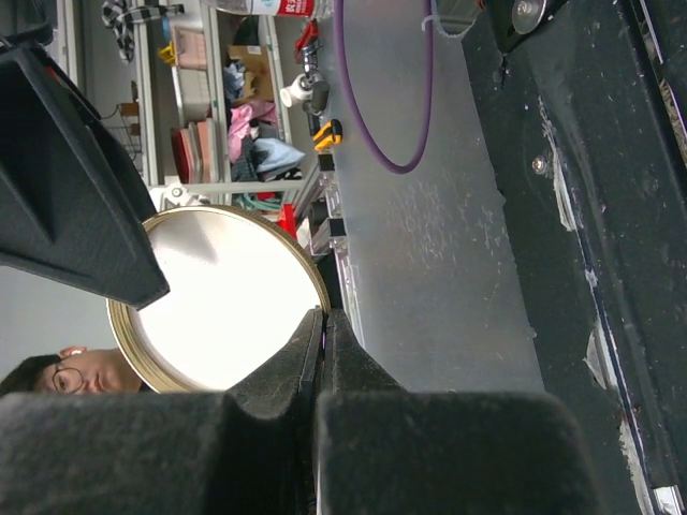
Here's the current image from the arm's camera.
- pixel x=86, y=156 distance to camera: 125 millimetres
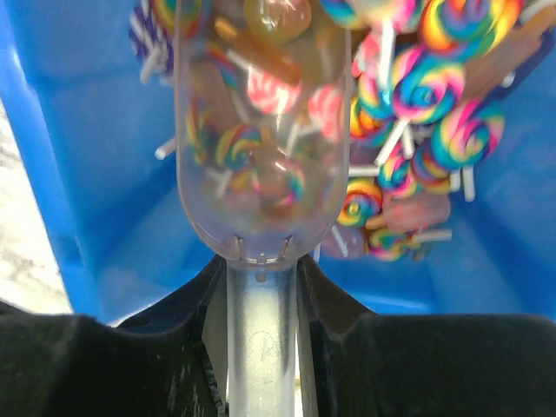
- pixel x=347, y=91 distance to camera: 126 millimetres
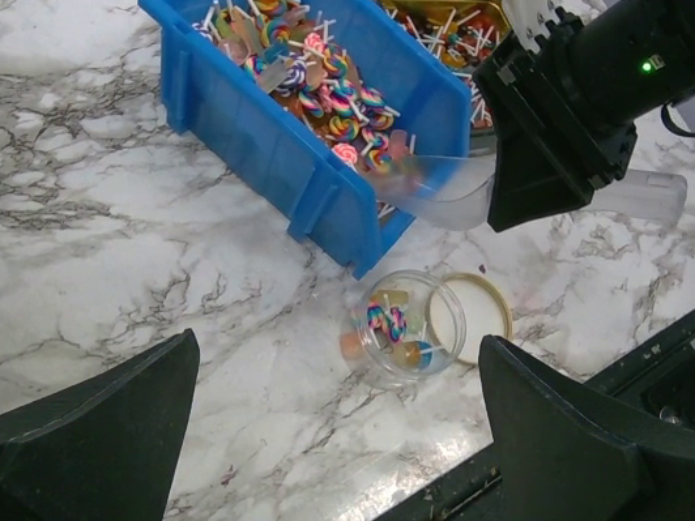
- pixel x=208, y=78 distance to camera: 364 millimetres
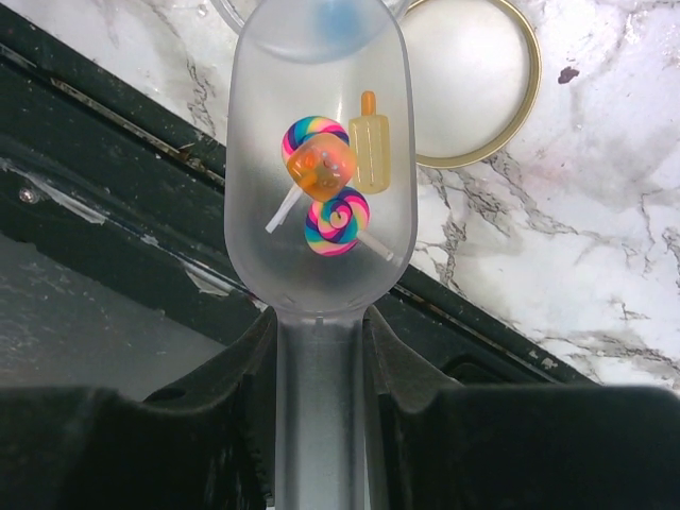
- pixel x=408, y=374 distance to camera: 83 millimetres
